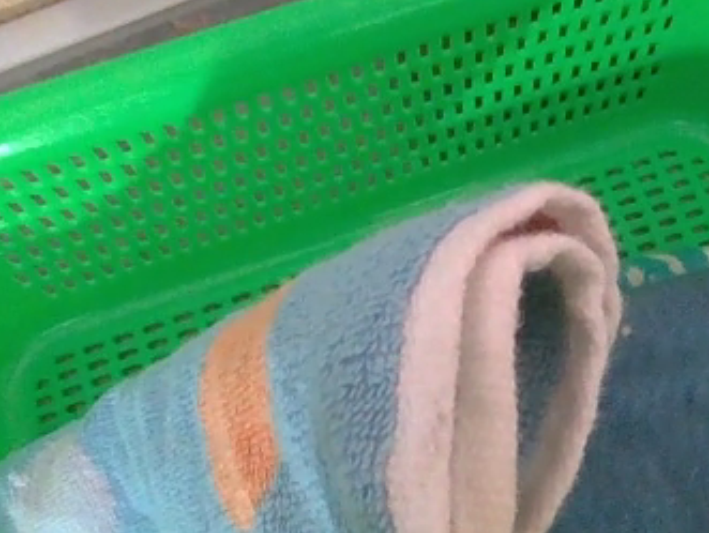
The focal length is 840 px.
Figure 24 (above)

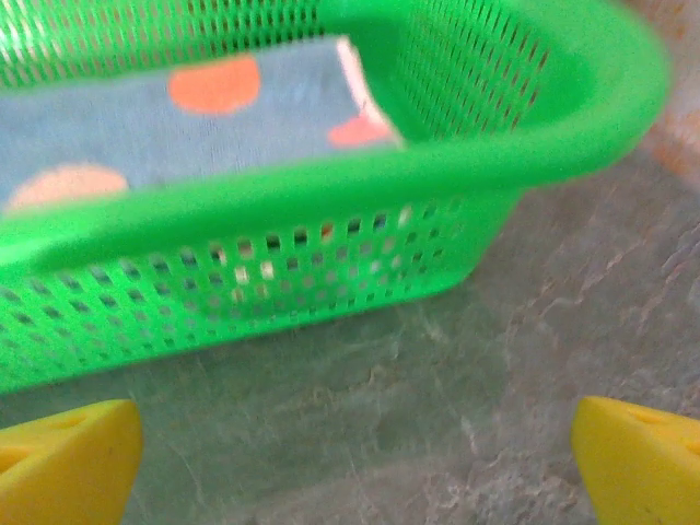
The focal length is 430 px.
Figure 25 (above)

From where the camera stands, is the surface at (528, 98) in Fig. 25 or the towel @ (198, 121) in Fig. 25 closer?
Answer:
the surface at (528, 98) in Fig. 25
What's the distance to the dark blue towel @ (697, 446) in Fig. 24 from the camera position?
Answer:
26.0 cm
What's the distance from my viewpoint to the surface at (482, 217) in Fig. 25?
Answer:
13.4 cm
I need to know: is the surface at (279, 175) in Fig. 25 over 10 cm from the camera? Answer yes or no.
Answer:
no
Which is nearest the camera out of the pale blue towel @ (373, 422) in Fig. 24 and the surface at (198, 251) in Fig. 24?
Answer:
the pale blue towel @ (373, 422) in Fig. 24
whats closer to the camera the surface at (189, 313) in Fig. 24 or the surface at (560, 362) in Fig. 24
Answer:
the surface at (560, 362) in Fig. 24
